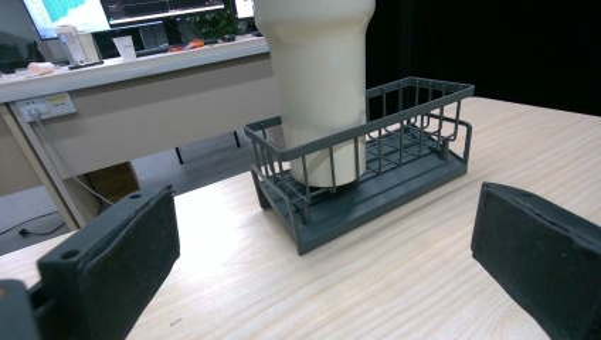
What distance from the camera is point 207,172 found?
1.960m

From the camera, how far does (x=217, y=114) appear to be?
150.8 cm

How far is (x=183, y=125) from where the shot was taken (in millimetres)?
1455

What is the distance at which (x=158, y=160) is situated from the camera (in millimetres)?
2215

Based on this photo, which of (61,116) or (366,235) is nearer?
(366,235)

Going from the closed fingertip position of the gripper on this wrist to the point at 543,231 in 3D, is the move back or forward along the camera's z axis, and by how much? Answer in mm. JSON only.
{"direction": "back", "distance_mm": 53}

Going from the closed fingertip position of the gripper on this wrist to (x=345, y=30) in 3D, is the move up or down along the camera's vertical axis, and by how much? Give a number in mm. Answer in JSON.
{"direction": "up", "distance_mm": 108}

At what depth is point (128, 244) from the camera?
0.219 ft

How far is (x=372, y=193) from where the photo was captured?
0.316 m

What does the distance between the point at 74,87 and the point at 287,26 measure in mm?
1317

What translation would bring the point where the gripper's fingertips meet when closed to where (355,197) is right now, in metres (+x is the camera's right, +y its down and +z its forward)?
(0.046, 0.022, 0.199)

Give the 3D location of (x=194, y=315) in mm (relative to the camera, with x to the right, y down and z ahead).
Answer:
(-80, 113, 235)

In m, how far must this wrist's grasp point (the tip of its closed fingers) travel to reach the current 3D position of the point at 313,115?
0.149

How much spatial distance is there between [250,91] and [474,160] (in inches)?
51.57

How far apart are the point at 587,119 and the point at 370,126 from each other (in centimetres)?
41.3

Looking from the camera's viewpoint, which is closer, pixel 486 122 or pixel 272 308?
pixel 272 308

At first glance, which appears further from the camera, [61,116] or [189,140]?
[189,140]

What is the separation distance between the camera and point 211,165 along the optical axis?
6.691 ft

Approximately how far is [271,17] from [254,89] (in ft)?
4.527

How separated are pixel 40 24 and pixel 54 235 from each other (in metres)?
3.070

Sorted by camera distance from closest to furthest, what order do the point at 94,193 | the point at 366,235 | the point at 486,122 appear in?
the point at 366,235 → the point at 486,122 → the point at 94,193

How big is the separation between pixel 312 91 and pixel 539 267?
203mm

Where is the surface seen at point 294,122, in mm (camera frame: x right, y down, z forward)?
(-4, -40, 263)

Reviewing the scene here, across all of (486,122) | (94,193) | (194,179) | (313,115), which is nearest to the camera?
(313,115)

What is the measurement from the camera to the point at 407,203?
325mm

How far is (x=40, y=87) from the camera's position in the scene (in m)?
1.145

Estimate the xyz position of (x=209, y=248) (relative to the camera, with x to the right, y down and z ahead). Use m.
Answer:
(-0.089, 0.079, 0.304)
